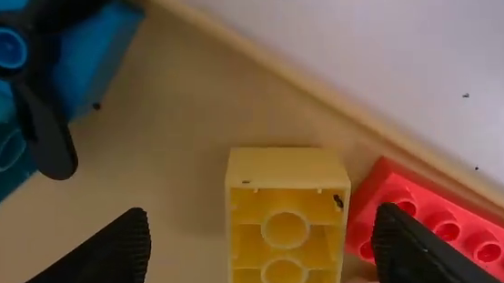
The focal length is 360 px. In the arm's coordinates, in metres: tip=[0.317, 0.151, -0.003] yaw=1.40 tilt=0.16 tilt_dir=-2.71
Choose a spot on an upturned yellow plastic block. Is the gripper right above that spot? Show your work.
Upturned yellow plastic block: at (288, 167)
Spot straight below the gripper: (262, 225)
Error right in the picture ≈ 0.007 m
Error up in the picture ≈ 0.012 m
Picture right, in the arm's axes = (cos(yaw), sin(yaw)) = (cos(1.40), sin(1.40)) = (0.170, 0.985)
Picture up, in the arm's axes = (-sin(yaw), cos(yaw)) = (-0.985, 0.170)
Move = error right · picture right + error up · picture up = 0.007 · (0.170, 0.985) + 0.012 · (-0.985, 0.170) = (-0.011, 0.009) m
New position = tip + move = (0.317, 0.151) + (-0.011, 0.009) = (0.306, 0.160) m
Distance to move = √((-0.011)² + 0.009²) = 0.014 m
Lined up (within 0.02 m)? 0.014 < 0.02, so yes
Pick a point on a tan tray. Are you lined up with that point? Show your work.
Tan tray: at (176, 148)
Spot straight below the gripper: (262, 225)
Error right in the picture ≈ -0.030 m
Error up in the picture ≈ 0.010 m
Picture right, in the arm's axes = (cos(yaw), sin(yaw)) = (cos(1.40), sin(1.40)) = (0.170, 0.985)
Picture up, in the arm's axes = (-sin(yaw), cos(yaw)) = (-0.985, 0.170)
Move = error right · picture right + error up · picture up = -0.030 · (0.170, 0.985) + 0.010 · (-0.985, 0.170) = (-0.015, -0.028) m
New position = tip + move = (0.317, 0.151) + (-0.015, -0.028) = (0.302, 0.123) m
Distance to move = √((-0.015)² + (-0.028)²) = 0.032 m
Lined up (within 0.02 m)? 0.032 ≥ 0.02, so no
